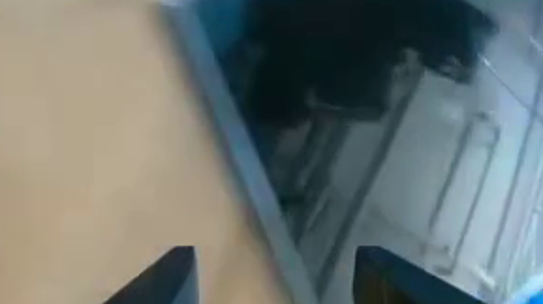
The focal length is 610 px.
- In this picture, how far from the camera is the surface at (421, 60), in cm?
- 19.2 centimetres.
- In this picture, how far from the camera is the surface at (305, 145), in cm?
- 16.7 centimetres.
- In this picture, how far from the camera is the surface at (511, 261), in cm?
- 21.5 centimetres.
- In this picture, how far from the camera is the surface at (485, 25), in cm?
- 20.8 centimetres.
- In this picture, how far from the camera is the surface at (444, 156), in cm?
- 19.8 centimetres.
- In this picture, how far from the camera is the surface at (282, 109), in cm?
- 16.3 centimetres.
